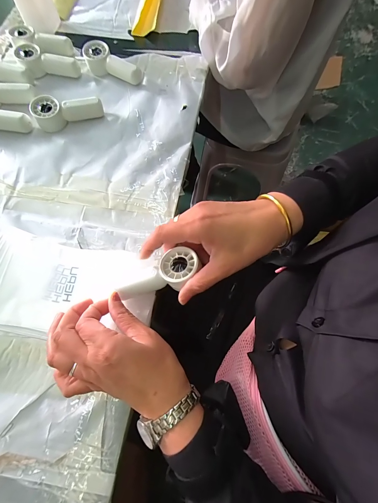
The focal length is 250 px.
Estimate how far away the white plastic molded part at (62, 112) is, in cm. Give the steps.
Edges: (29, 111), (104, 114)
Physical span: about 12.7 cm
Span in the image = sqrt((104 - 29)^2 + (114 - 111)^2) = 75 px
Distance = focal length * physical span / span in the image = 250 * 12.7 / 75 = 42.3 cm
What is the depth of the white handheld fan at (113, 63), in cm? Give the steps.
Edges: (84, 45), (138, 84)
Physical span: about 12.4 cm
Span in the image = sqrt((138 - 84)^2 + (84 - 45)^2) = 67 px
Distance = focal length * physical span / span in the image = 250 * 12.4 / 67 = 46.3 cm
